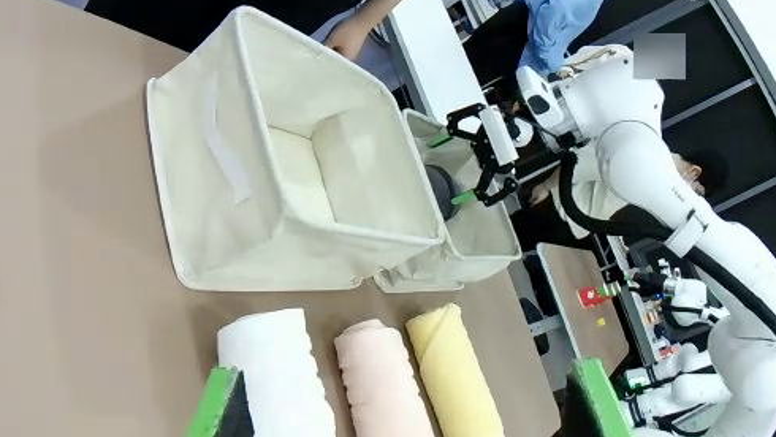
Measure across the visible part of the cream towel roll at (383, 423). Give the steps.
True size ≈ 7.4 cm
Edges: (356, 432), (426, 411)
Size in pixels = √((426 - 356)² + (432 - 411)²) = 73 px
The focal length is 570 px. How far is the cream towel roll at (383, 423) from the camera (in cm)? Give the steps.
Distance from the camera = focal length · true size / size in pixels = 570 · 7.4 / 73 = 57.8 cm
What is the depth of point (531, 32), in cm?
216.2
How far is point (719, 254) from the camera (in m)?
0.65
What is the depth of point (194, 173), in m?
0.47
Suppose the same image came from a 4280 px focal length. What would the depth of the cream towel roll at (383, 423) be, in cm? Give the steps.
Distance from the camera = focal length · true size / size in pixels = 4280 · 7.4 / 73 = 433.9 cm
